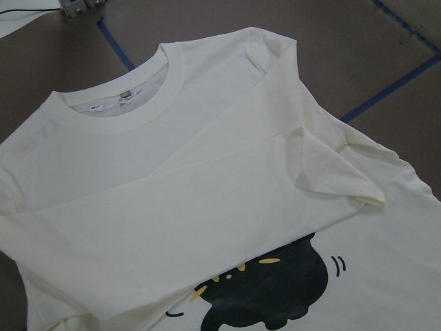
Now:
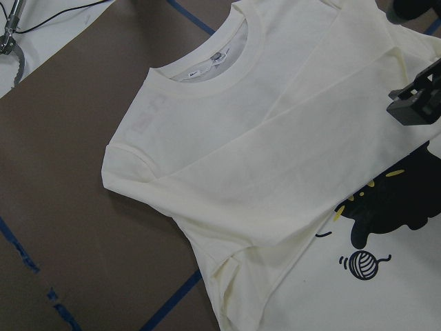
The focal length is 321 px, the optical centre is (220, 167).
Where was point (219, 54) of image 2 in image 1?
[129, 93]
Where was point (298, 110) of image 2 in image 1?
[190, 170]
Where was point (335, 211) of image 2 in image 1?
[195, 290]
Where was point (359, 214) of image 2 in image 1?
[218, 299]
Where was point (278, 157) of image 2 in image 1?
[154, 217]
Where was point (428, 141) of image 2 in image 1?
[313, 233]
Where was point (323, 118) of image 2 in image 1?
[213, 185]
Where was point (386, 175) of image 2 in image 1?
[260, 261]
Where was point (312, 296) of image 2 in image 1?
out of view
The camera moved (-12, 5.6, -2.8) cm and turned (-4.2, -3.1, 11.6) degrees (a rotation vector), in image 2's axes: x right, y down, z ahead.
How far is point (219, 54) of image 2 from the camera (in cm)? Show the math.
Same point in image 1: (129, 93)
Lens distortion: small
With the camera's turn undone = (129, 93) rotated by (4.2, 3.1, -11.6) degrees = (131, 88)
Parallax in x = 131 − 219 = -88 px
Pixels from centre = 131 − 220 = -89 px
Depth = (focal length × move right − pixels from centre × move ahead) / parallax = (321 × (-12) − (-89) × (-2.8)) / (-88) = (-3852 − 249.2) / (-88) = -4101.2 / (-88) = 46.6 cm
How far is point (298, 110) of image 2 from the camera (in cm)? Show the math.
Same point in image 1: (190, 170)
Lens distortion: small
With the camera's turn undone = (190, 170) rotated by (4.2, 3.1, -11.6) degrees = (206, 151)
Parallax in x = 206 − 298 = -92 px
Pixels from centre = 206 − 220 = -14 px
Depth = (focal length × move right − pixels from centre × move ahead) / parallax = (321 × (-12) − (-14) × (-2.8)) / (-92) = (-3852 − 39.2) / (-92) = -3891.2 / (-92) = 42.3 cm
